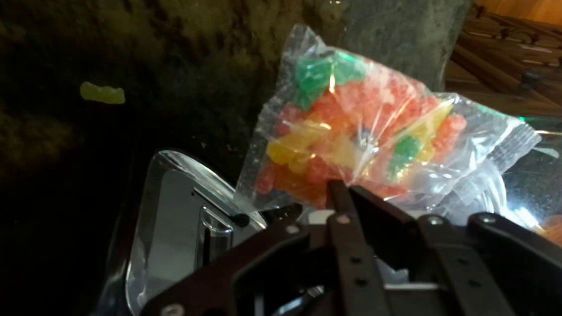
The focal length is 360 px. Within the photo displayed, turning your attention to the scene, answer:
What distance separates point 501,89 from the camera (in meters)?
0.480

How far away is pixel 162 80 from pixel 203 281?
208 millimetres

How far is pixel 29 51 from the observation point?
0.808 ft

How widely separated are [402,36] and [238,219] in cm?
18.8

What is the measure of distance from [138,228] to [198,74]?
12.5 centimetres

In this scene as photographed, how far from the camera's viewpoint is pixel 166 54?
0.850ft

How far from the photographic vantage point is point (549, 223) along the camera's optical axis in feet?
1.404

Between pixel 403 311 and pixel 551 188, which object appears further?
pixel 551 188

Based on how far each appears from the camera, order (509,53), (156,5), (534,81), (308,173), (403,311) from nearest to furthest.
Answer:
(403,311), (308,173), (156,5), (534,81), (509,53)

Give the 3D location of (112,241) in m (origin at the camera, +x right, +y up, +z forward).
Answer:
(-0.089, -0.044, 0.190)

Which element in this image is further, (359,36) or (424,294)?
(359,36)

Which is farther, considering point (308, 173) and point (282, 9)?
point (282, 9)

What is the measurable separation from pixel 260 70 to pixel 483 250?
205 millimetres

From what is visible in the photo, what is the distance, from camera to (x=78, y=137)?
28.5 cm

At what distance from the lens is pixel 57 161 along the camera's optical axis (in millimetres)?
295

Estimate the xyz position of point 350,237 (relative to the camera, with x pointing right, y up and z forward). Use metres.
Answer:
(0.022, -0.025, 0.112)

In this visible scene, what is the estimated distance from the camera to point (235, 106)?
0.950ft

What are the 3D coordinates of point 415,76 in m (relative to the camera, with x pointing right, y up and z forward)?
(0.109, 0.066, 0.296)

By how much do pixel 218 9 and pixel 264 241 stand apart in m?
0.189

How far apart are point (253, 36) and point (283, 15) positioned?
0.026 m

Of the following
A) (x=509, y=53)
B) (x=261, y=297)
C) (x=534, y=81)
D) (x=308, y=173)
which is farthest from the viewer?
(x=509, y=53)

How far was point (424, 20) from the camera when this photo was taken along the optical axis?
10.68 inches

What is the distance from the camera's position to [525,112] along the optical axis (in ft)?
1.208
